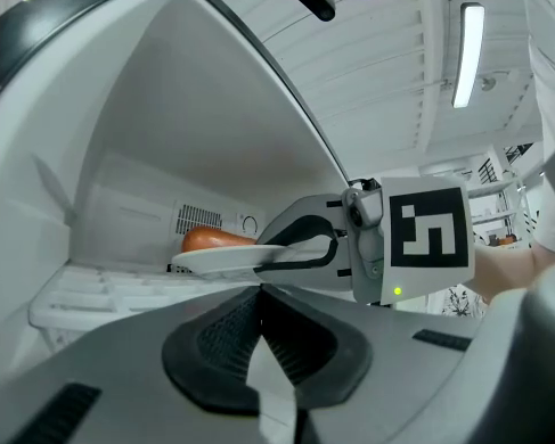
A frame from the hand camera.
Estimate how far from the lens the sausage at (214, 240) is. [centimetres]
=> Somewhere near 16.9 cm.
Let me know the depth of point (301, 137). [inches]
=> Depth: 6.5 in.
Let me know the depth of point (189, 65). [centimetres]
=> It's 7.8 cm away.
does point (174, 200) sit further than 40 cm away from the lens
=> No.
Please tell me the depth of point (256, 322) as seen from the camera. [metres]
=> 0.096 m from the camera.
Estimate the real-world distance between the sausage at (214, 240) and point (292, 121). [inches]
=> Roughly 5.5 in in a straight line.
